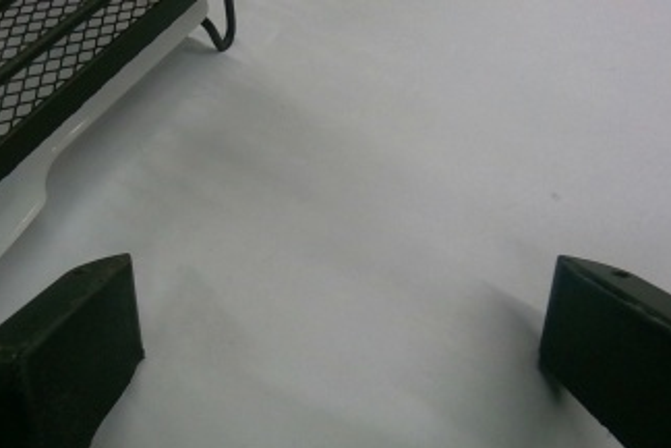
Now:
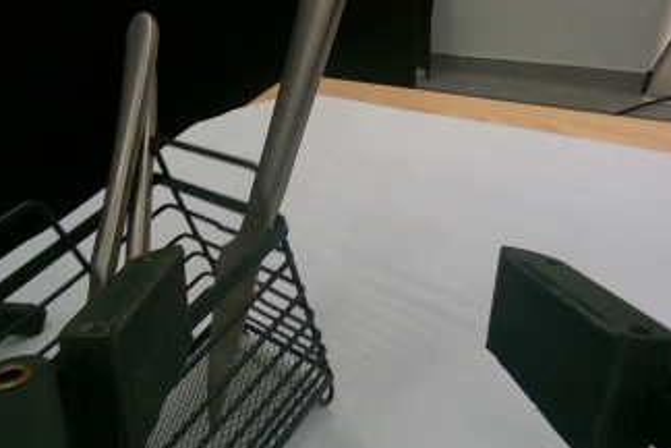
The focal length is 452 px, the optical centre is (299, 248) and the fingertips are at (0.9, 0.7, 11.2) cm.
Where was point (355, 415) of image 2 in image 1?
[269, 63]
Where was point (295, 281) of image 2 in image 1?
out of view
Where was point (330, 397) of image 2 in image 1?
[228, 38]
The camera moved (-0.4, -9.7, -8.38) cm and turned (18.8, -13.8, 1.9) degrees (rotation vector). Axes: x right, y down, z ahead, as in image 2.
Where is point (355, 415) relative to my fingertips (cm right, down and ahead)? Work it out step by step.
In image 1: (269, 63)
Lens distortion: small
Corrected for the turn = (269, 63) rotated by (-18.8, 13.8, -1.9) degrees = (374, 219)
Parallax in y = 219 - 415 = -196 px
Pixels from centre = 219 - 248 = -29 px
Depth = (focal length * move down - pixels from centre * move ahead) / parallax = (452 * (-9.7) - (-29) * (-8.38)) / (-196) = (-4384.4 - 243.02) / (-196) = -4627.42 / (-196) = 23.6 cm
Right of the camera = (x - centre x) * depth / focal length = (355 - 299) * 23.6 / 452 = 2.9 cm
Down from the camera = (y - centre y) * depth / focal length = (415 - 248) * 23.6 / 452 = 8.7 cm
From the fingertips = (right, down, depth) - fingertips = (2.9, 8.7, 23.6) - (0.9, 0.7, 11.2) = (2.0, 8.0, 12.4) cm
Between the fingers? no
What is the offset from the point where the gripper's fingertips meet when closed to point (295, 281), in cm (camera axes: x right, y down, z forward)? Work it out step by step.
In image 1: out of view, so can't triangulate
Depth by eye ≈ 17.9 cm
Right of the camera = (x - centre x) * depth / focal length = (295 - 299) * 17.9 / 452 = -0.2 cm
Down from the camera = (y - centre y) * depth / focal length = (281 - 248) * 17.9 / 452 = 1.3 cm
From the fingertips = (right, down, depth) - fingertips = (-0.2, 1.3, 17.9) - (0.9, 0.7, 11.2) = (-1.1, 0.6, 6.7) cm
Between the fingers? no
